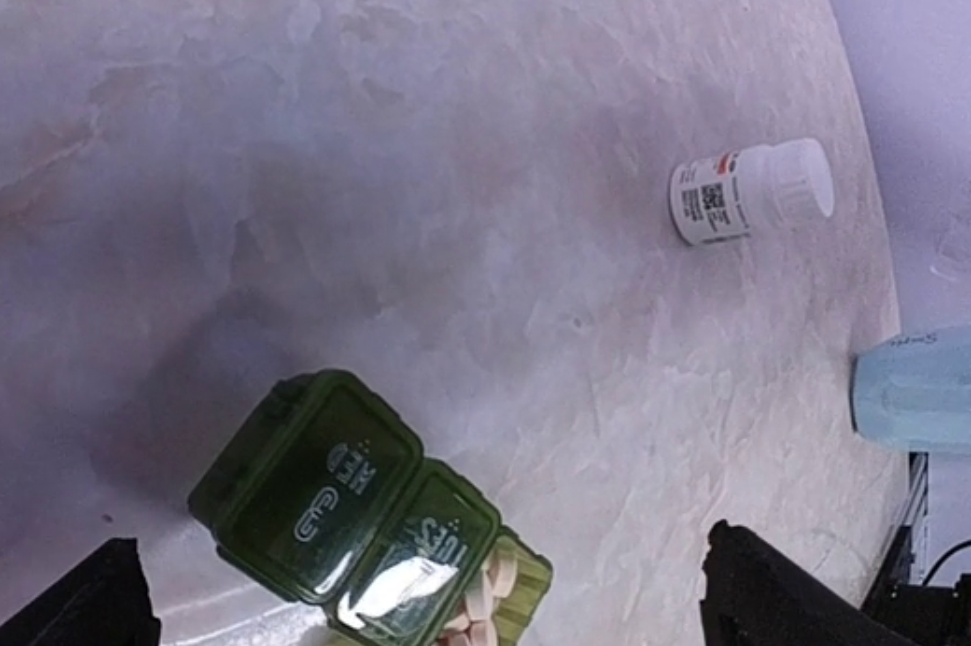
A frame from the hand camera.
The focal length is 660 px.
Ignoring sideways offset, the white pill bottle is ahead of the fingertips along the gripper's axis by 138 millimetres.
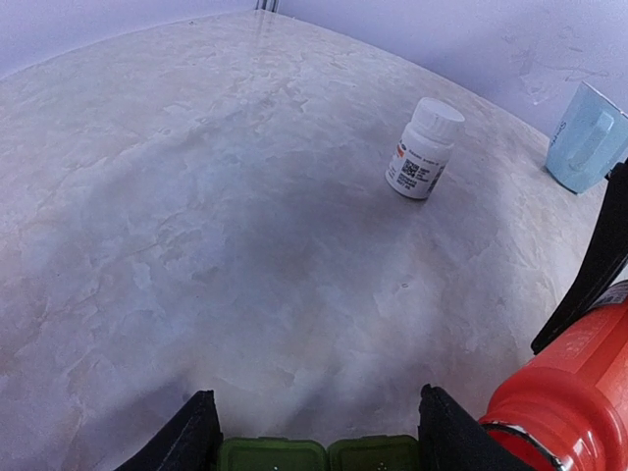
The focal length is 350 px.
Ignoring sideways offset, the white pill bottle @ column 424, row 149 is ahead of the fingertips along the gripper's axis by 130 millimetres.
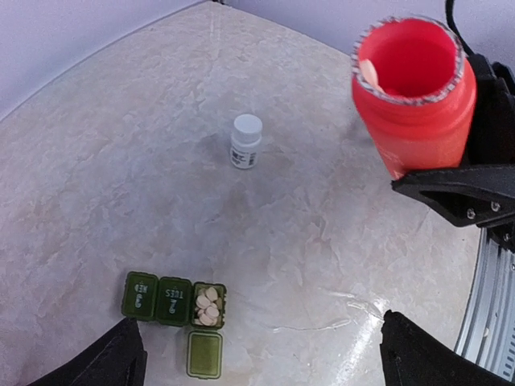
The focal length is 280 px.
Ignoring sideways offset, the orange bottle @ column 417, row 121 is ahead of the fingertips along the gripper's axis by 26 millimetres.
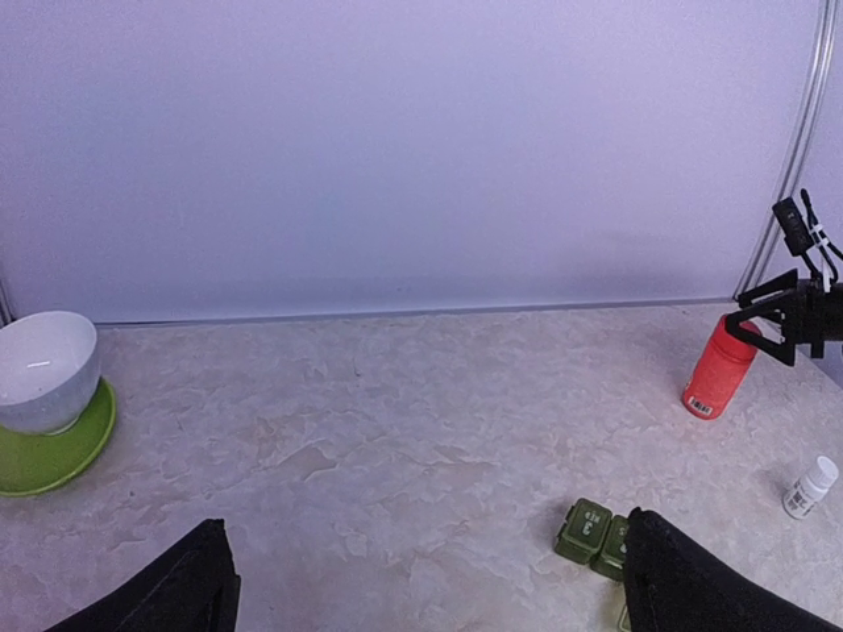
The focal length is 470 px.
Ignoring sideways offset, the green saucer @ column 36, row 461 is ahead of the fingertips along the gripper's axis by 124 millimetres.
